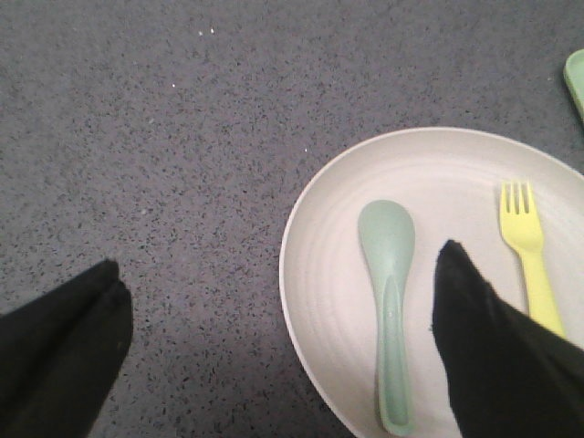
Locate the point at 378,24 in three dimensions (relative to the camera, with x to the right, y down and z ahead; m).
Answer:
(0.084, -0.172, 0.443)

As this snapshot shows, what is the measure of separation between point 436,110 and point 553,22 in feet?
0.607

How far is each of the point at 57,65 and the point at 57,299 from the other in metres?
0.395

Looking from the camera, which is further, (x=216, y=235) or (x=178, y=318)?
(x=216, y=235)

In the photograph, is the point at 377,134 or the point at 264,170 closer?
the point at 264,170

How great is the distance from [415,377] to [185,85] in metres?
0.291

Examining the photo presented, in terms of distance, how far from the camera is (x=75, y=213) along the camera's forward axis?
12.40 inches

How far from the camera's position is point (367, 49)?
42.0 cm

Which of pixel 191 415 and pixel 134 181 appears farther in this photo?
pixel 134 181

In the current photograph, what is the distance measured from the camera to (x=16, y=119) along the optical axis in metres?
0.367

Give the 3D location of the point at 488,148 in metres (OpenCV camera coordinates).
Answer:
(0.139, -0.036, 0.320)

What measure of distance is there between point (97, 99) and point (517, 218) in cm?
34.0

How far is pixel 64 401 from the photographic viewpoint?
0.074 meters

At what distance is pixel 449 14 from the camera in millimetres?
453

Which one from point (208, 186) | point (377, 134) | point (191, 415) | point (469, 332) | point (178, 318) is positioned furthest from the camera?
point (377, 134)

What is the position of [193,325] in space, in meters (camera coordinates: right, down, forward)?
(-0.060, 0.076, 0.270)

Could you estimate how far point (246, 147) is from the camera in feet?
1.149

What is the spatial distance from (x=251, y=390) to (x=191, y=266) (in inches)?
3.40

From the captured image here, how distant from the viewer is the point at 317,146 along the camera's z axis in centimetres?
35.2

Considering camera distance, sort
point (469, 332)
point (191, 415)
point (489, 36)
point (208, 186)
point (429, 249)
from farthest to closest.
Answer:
point (489, 36) → point (208, 186) → point (429, 249) → point (191, 415) → point (469, 332)

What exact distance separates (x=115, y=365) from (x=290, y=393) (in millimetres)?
180

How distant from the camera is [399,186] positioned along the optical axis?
1.055 feet

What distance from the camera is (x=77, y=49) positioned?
418 millimetres
